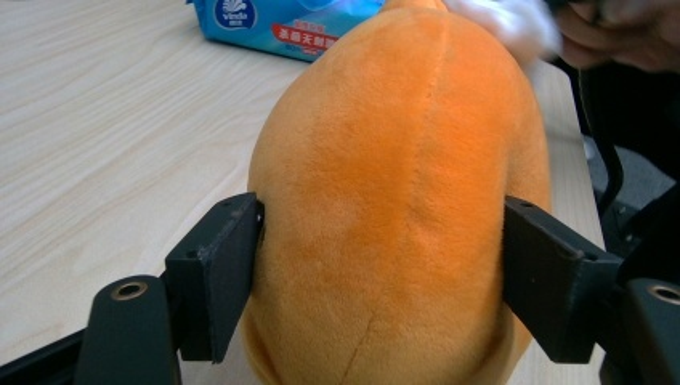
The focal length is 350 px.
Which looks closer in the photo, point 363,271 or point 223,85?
point 363,271

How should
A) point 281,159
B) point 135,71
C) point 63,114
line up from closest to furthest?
point 281,159 → point 63,114 → point 135,71

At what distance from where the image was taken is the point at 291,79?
28.6 cm

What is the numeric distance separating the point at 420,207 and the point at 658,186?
69.34 inches

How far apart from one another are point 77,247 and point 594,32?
29.4 centimetres

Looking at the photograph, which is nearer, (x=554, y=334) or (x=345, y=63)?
(x=554, y=334)

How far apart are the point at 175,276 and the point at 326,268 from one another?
1.16 inches

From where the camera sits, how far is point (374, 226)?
7.4 cm

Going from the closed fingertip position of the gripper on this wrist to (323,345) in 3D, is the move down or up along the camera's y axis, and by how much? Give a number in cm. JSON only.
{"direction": "down", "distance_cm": 2.4}

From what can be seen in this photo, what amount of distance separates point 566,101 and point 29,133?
43.7 cm

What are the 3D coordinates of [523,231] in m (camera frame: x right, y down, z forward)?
(0.041, 0.009, 0.077)

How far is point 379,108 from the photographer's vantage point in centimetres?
8.0

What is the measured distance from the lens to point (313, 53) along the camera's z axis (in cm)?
29.7

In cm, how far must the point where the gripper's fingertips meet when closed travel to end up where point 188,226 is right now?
10.6

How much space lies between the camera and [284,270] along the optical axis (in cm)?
8.0

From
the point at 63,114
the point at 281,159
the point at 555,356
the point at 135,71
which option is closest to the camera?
the point at 555,356

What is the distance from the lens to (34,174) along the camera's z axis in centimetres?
18.1

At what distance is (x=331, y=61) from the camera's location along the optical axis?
0.095m

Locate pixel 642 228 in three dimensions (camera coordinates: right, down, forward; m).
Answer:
(0.982, 0.116, 1.122)

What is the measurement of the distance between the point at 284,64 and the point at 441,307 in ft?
0.895

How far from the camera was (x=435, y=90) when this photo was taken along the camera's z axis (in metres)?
0.081

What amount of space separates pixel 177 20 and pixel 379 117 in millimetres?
325

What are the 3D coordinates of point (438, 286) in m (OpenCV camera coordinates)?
(0.020, 0.019, 0.071)

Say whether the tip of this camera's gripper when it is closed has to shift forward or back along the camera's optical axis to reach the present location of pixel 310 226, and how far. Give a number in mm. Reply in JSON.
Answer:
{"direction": "back", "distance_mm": 35}

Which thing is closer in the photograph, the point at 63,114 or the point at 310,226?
the point at 310,226

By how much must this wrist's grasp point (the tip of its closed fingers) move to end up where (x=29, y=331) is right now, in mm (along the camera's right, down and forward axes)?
(-129, 46, 19)

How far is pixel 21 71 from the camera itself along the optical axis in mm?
236
